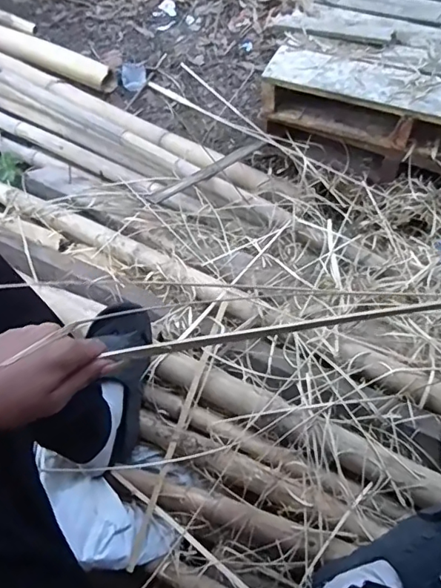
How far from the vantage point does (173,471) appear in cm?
80.6

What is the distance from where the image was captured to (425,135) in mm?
1060

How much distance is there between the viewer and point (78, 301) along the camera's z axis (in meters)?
0.927

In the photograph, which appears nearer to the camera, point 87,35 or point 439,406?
point 439,406

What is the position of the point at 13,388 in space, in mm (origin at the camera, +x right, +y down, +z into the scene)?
(-147, 67, 356)

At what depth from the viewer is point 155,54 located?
63.95 inches

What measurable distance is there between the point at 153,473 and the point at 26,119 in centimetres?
108.0

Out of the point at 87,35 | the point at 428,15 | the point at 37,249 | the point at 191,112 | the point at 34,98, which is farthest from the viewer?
the point at 87,35

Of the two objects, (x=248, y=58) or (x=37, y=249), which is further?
(x=248, y=58)

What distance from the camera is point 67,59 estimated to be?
1.568 m

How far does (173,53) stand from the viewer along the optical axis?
5.385 ft

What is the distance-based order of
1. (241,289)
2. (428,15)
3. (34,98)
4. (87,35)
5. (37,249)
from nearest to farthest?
1. (241,289)
2. (37,249)
3. (428,15)
4. (34,98)
5. (87,35)

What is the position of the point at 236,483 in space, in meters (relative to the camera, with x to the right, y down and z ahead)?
(0.024, 0.289, 0.762)

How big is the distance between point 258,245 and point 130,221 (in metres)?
0.290

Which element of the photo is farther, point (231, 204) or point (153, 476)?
point (231, 204)

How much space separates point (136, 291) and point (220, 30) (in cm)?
114.6

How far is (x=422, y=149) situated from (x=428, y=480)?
27.41 inches

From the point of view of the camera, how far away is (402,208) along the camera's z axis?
108.2cm

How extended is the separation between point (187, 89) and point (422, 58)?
2.507ft

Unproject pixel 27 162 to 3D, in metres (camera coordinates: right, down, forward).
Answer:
(-0.523, -0.358, 1.357)

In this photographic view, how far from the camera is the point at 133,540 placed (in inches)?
28.64

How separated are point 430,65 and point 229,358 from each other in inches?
30.29

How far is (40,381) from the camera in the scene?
0.367 meters
